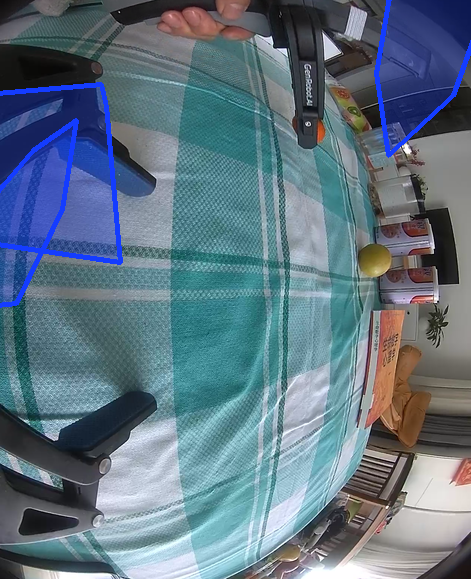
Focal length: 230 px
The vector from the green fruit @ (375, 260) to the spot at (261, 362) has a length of 232 millimeters.
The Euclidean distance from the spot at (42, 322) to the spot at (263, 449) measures 187 millimeters.
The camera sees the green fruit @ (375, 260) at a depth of 281 millimeters.
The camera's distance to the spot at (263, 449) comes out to 163 millimeters.
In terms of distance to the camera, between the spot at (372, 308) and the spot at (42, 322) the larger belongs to the spot at (372, 308).
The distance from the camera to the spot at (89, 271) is 93 millimeters.
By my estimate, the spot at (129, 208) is 106 millimeters from the camera.
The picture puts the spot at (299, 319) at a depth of 193 millimeters.
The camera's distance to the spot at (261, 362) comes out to 163 millimeters.
